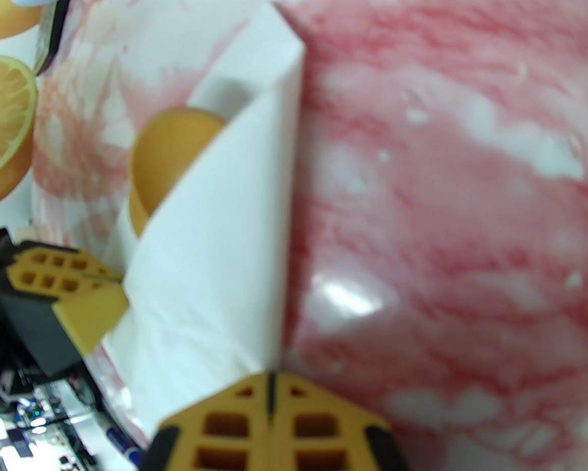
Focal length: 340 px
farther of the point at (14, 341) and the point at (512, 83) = the point at (14, 341)
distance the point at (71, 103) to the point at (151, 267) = 20.6 centimetres
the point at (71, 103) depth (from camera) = 21.3 centimetres
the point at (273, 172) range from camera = 7.1 centimetres
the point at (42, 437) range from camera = 218.7 centimetres
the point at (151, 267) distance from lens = 10.8 centimetres
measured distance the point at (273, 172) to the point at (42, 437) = 398.8 centimetres
